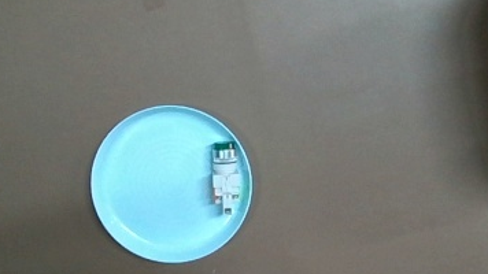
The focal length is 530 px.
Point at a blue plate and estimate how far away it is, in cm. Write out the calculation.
Pixel: (158, 210)
Endpoints: (91, 184), (251, 184)
Apparent size = 251 - 91 = 160 px
Physical size ≈ 18.5 cm
Depth = focal length · physical size / apparent size = 530 · 18.5 / 160 = 61.3 cm
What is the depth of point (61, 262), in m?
0.638
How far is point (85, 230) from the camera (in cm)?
63.2
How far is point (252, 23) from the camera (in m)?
0.598
